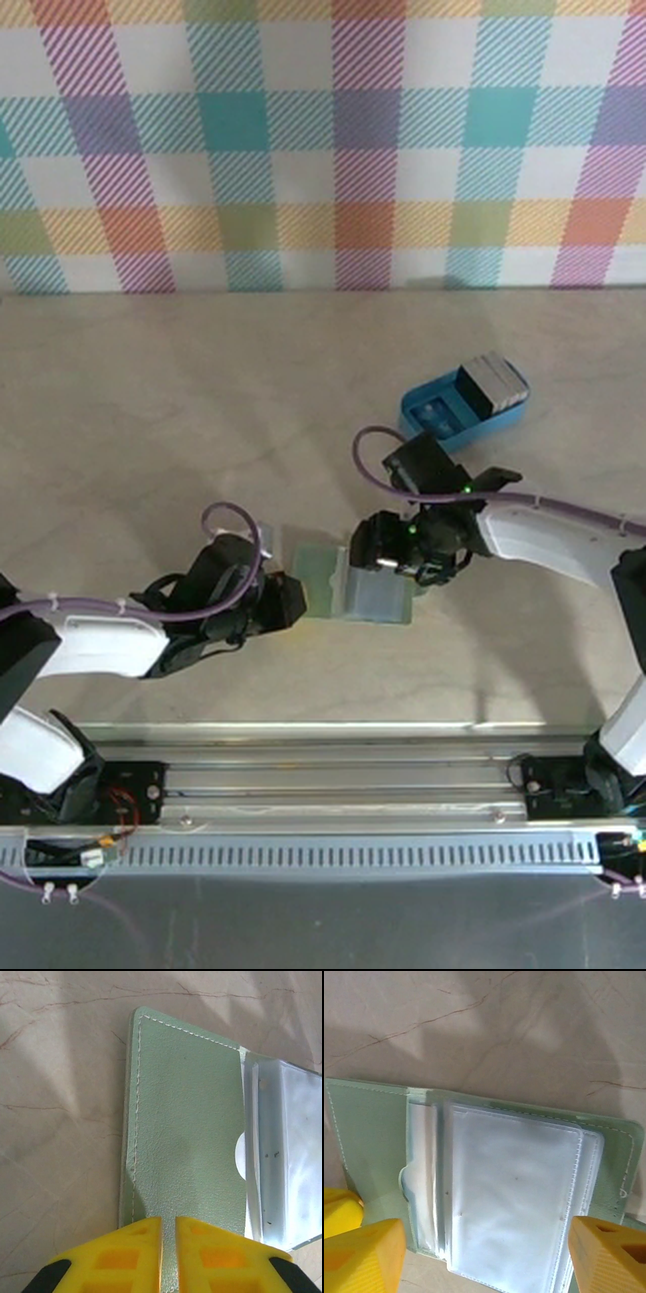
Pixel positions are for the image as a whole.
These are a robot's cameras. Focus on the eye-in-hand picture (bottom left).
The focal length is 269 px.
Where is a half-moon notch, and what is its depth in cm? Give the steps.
Location: (241, 1158)
Endpoints: (239, 1136), (239, 1174)
Span in pixels = 1174 - 1136 = 38 px
True span ≈ 1.8 cm
Depth = focal length · true span / span in pixels = 269 · 1.8 / 38 = 12.7 cm
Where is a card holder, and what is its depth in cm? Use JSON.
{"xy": [184, 1136], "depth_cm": 10.8}
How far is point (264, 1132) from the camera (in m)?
0.136
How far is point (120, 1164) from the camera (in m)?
0.092
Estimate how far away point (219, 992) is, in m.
0.131
